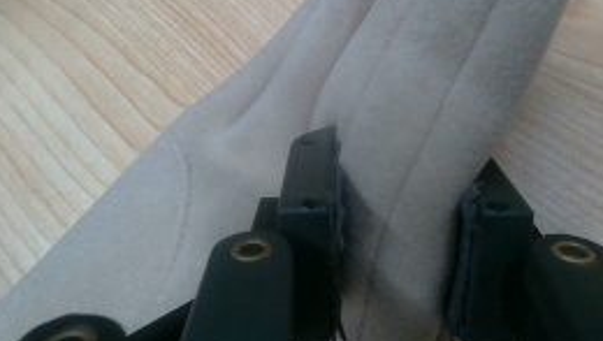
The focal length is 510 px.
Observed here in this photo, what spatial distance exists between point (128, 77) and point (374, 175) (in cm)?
11.2

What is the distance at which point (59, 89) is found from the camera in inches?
6.80

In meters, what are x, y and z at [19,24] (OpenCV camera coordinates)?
(-0.105, -0.055, 0.192)

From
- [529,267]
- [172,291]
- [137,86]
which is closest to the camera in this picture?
[529,267]

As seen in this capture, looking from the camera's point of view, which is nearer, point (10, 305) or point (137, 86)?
point (10, 305)

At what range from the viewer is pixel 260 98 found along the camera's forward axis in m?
0.14

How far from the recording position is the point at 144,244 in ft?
0.40

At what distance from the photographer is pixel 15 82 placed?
0.589 ft

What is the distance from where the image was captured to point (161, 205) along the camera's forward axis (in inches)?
5.08

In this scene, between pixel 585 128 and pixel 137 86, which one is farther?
pixel 137 86

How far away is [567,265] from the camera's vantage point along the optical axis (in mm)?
65

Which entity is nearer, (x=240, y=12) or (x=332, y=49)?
(x=332, y=49)

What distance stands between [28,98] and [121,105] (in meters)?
0.04

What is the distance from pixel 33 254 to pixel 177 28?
0.08 m

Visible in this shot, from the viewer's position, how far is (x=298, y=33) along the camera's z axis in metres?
0.14

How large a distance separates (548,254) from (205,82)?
11.8 cm

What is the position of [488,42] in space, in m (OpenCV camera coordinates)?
(0.029, -0.020, 0.075)

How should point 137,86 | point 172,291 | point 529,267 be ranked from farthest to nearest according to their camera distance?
point 137,86 > point 172,291 > point 529,267

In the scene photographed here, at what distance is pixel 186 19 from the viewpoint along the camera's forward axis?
0.567 ft

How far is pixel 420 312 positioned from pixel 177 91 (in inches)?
4.25

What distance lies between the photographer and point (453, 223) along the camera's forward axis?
82mm

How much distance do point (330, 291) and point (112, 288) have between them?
0.06m

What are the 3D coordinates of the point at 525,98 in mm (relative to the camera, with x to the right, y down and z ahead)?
(60, -19, 130)
